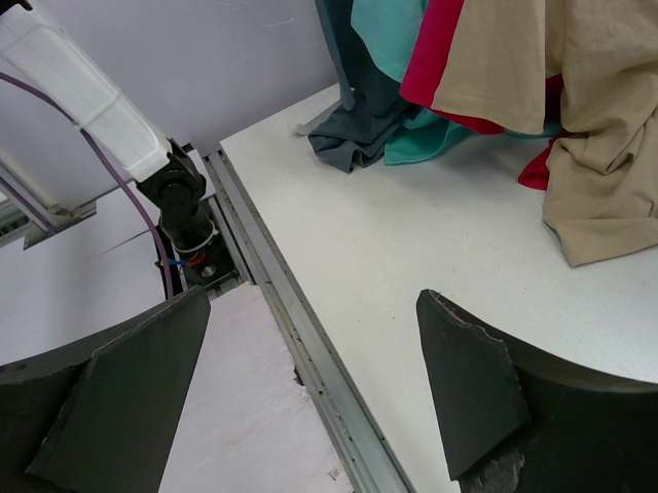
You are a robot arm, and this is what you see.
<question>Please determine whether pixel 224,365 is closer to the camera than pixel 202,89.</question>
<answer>Yep.</answer>
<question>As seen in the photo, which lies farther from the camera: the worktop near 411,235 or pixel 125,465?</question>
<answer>worktop near 411,235</answer>
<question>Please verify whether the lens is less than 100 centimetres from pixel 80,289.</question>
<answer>Yep.</answer>
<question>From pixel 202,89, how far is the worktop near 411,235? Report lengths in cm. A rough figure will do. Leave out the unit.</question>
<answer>54</answer>
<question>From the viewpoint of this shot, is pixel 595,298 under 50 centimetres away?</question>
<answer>Yep.</answer>
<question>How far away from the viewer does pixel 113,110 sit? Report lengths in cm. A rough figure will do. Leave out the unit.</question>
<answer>43</answer>
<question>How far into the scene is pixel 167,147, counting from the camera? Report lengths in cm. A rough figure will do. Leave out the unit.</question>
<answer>49</answer>
